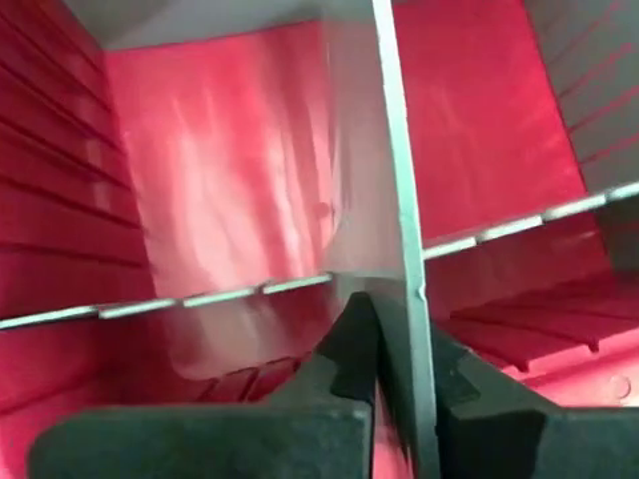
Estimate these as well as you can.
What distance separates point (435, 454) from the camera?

Around 2.5in.

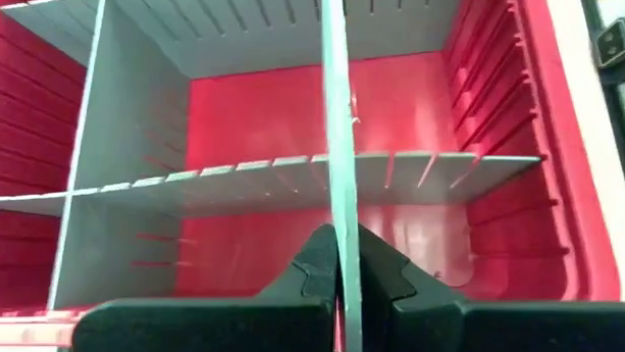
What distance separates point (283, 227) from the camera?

Around 10.1in.

